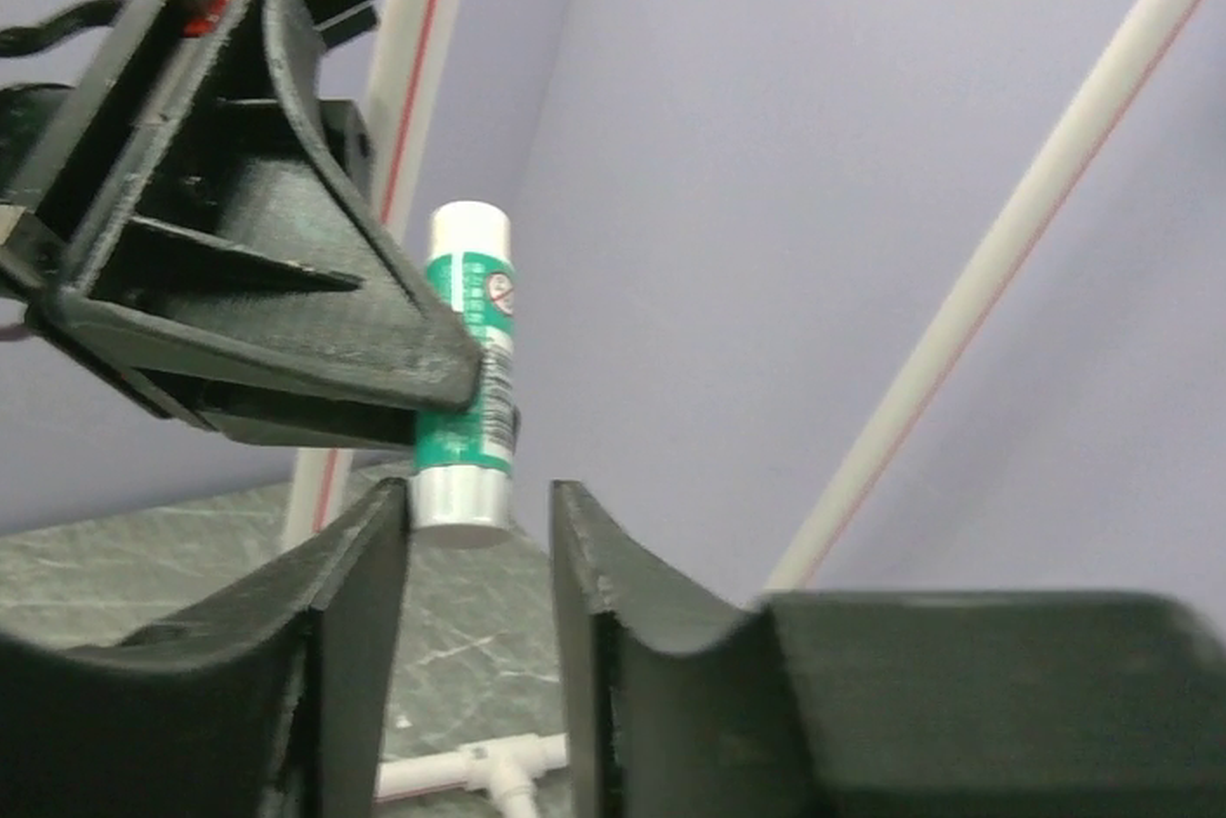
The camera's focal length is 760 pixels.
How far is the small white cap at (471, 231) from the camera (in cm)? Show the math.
True size ≈ 1.7 cm
Edge pixels: (431, 231), (509, 231)
Apparent size = 509 - 431 = 78 px
Depth = focal length · true size / apparent size = 760 · 1.7 / 78 = 16.6 cm
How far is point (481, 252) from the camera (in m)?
0.162
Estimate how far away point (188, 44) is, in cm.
17.9
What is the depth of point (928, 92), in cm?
54.0
